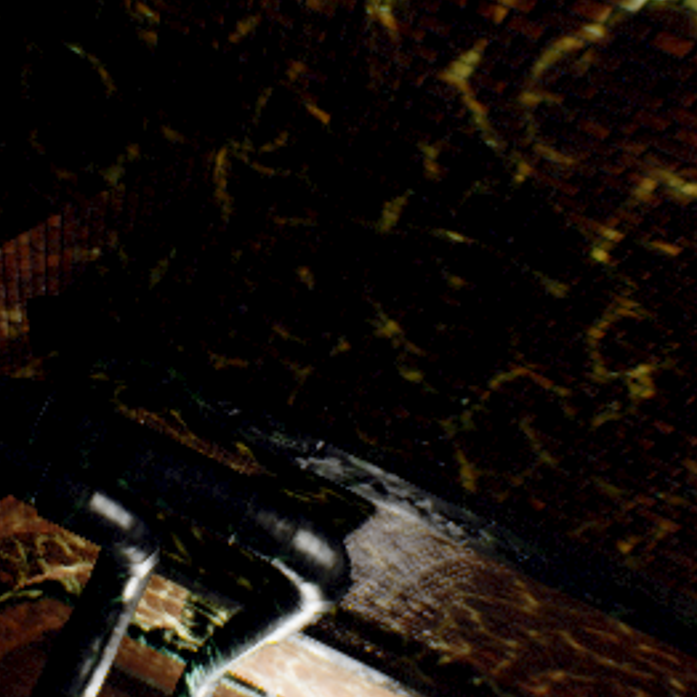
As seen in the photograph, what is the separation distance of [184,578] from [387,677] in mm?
2653

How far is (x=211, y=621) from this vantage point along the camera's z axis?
43.9 feet

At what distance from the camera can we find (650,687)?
29.3ft

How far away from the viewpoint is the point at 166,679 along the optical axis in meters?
18.4

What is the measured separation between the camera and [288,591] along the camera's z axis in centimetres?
842

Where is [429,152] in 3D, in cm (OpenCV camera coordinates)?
(35, -93, 417)

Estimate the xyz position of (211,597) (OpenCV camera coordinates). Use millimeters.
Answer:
(-1761, 3076, 10416)

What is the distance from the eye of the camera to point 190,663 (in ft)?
45.8

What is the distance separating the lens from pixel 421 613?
30.9 ft

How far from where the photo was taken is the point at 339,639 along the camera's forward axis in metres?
10.4

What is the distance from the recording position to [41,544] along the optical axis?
42.9ft

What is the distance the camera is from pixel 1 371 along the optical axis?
21.4ft

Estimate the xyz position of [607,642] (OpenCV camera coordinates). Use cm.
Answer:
(226, 267, 832)
